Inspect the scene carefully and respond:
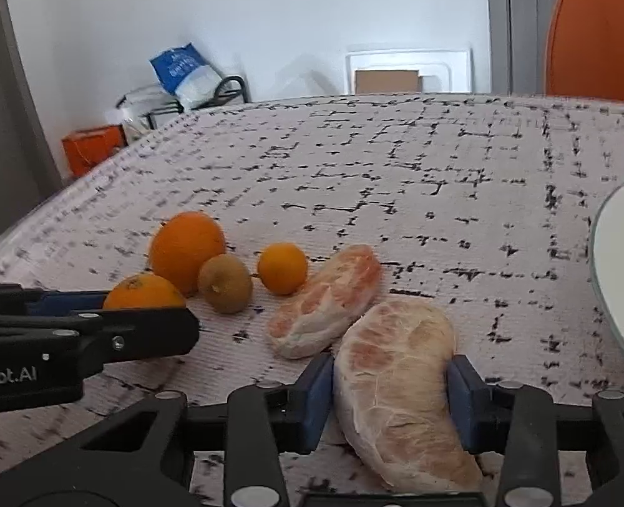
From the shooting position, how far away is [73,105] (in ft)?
7.70

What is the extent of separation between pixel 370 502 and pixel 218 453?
4.16 inches

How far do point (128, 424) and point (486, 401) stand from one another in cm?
7.6

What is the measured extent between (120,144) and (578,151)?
2.25 metres

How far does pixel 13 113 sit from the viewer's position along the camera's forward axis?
7.210 feet

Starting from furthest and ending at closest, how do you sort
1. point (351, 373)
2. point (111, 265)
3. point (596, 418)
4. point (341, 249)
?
point (111, 265), point (341, 249), point (351, 373), point (596, 418)

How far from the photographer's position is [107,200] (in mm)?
377

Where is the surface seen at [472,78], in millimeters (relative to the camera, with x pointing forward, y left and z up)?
(1500, -552, 626)

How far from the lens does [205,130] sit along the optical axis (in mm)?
476

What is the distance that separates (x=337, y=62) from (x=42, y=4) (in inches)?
71.54

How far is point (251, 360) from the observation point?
19.4 centimetres

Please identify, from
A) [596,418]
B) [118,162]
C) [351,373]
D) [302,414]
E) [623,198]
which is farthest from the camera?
[118,162]

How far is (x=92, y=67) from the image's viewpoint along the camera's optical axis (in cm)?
214.0

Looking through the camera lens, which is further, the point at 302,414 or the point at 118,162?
the point at 118,162

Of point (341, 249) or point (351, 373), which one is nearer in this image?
point (351, 373)

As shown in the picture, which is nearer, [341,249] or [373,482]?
[373,482]

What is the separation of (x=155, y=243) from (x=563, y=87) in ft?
1.72

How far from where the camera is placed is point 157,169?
16.13 inches

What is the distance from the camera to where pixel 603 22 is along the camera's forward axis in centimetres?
48.1

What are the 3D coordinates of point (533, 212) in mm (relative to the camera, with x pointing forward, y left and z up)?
(234, -121, 23)

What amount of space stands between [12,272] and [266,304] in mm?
231

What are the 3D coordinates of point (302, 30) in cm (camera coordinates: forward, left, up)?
(165.8, 6.1, 85.8)

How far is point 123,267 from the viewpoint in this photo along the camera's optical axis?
0.27 meters
